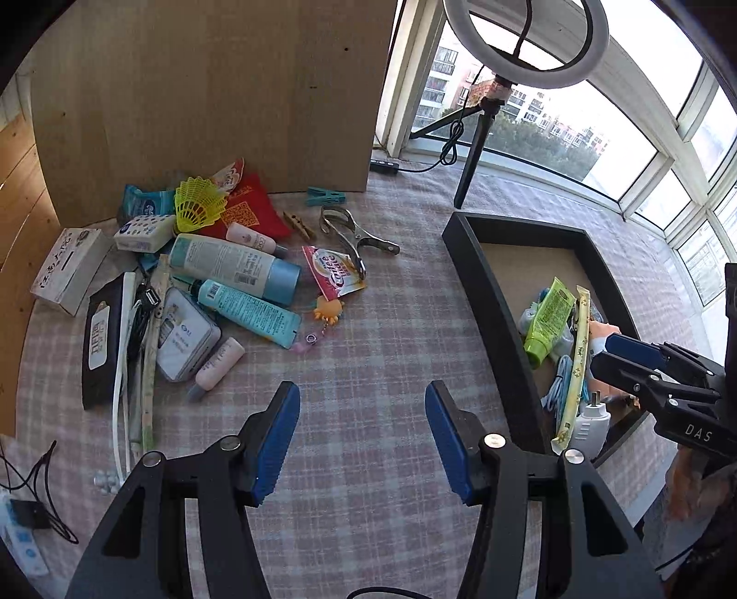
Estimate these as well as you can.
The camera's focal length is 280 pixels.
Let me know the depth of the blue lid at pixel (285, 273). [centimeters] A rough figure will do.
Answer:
27
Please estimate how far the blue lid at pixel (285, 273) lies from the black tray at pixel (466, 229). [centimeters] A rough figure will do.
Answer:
22
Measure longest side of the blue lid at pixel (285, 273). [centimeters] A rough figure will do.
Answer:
4
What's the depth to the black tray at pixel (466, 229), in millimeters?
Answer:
317
